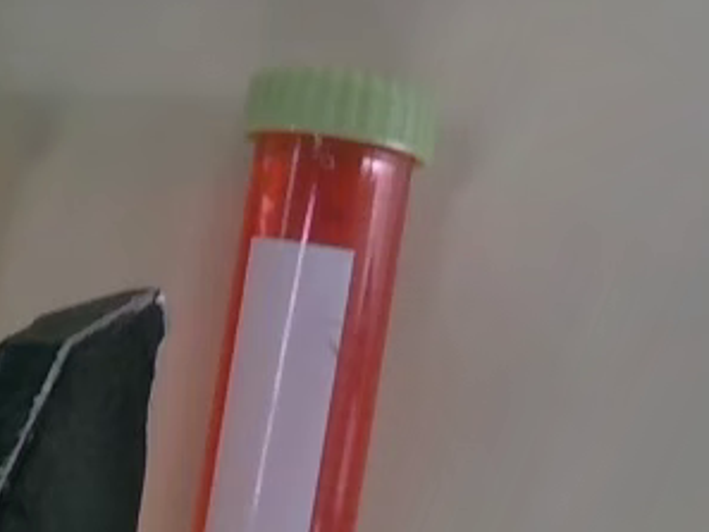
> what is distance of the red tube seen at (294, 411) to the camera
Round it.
7 inches.
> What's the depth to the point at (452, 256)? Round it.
8 inches.
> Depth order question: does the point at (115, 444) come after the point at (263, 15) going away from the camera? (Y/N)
N.
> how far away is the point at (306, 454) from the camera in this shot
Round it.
7 inches.
